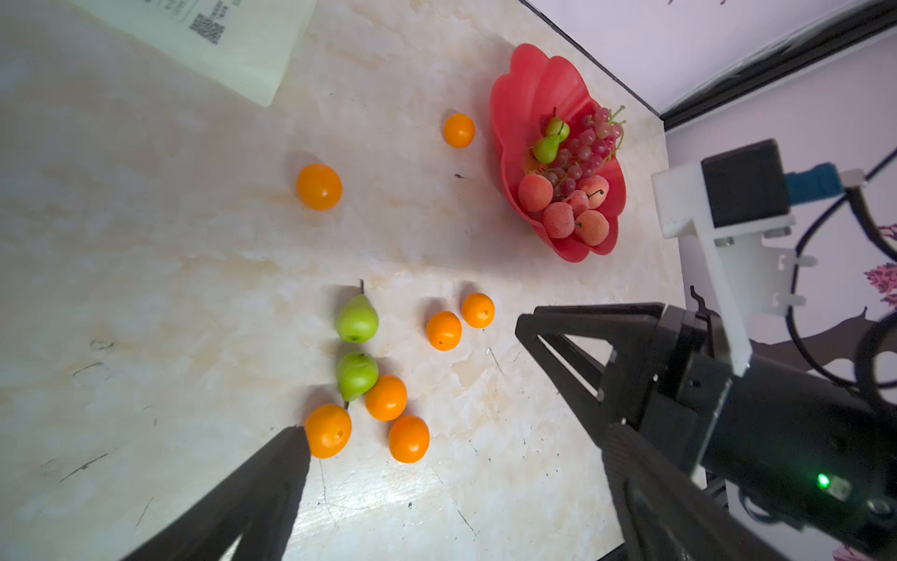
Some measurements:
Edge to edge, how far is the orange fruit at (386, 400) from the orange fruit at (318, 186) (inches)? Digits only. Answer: 5.0
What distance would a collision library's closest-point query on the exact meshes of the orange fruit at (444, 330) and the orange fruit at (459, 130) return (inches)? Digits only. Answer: 6.4
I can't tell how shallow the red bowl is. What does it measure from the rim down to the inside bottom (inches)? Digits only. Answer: 1.9
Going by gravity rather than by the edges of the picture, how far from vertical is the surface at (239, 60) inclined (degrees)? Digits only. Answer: 76
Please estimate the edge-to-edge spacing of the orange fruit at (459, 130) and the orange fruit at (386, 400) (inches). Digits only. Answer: 8.7
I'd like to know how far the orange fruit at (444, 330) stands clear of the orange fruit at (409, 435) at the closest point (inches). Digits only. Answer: 2.1
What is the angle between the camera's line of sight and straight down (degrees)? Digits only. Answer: 34
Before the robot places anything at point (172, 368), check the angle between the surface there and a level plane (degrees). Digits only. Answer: 0
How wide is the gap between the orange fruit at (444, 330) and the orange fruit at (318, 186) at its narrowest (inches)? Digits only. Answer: 4.7
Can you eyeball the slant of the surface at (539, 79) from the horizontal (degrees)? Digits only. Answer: 48
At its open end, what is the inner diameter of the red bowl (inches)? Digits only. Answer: 9.0
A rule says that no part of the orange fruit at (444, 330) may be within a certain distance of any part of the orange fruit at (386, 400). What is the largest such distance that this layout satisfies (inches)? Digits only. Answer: 1.7
